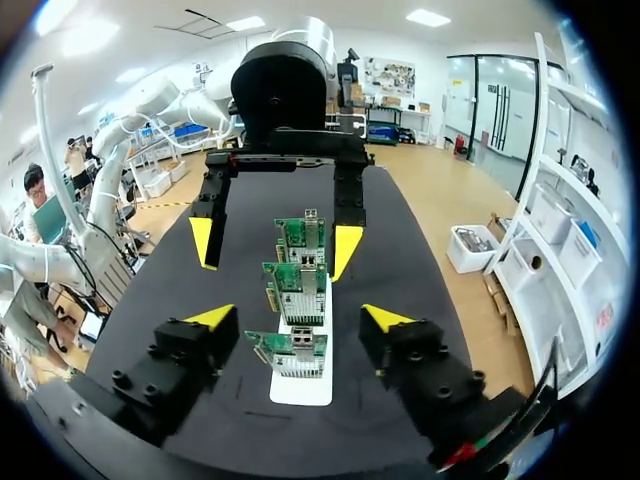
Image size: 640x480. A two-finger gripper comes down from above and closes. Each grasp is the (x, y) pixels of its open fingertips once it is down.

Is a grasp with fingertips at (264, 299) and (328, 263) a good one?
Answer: Yes

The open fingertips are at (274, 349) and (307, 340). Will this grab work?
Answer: No

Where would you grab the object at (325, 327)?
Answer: [[255, 281], [338, 282]]

